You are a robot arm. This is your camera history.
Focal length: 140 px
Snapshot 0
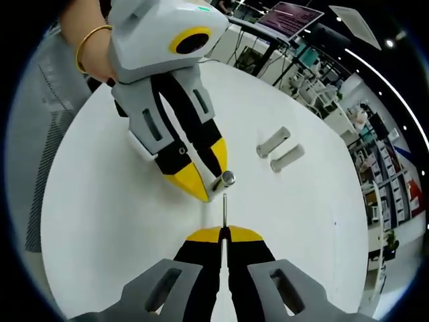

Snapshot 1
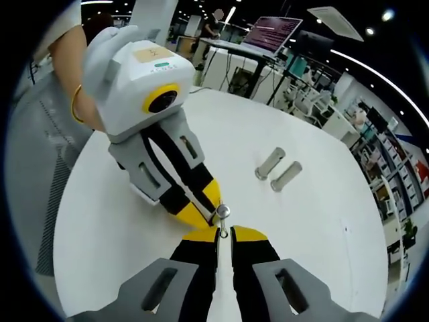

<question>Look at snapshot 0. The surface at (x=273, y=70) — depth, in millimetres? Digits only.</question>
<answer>1541</answer>
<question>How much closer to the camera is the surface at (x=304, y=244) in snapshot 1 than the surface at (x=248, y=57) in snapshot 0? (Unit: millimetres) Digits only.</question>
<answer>1520</answer>
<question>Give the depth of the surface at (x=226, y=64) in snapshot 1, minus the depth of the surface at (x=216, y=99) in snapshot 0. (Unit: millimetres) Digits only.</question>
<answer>1196</answer>
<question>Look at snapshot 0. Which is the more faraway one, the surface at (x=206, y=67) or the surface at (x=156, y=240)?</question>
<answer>surface at (x=206, y=67)</answer>
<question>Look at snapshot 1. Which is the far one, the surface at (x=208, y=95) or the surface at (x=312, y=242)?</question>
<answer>surface at (x=208, y=95)</answer>
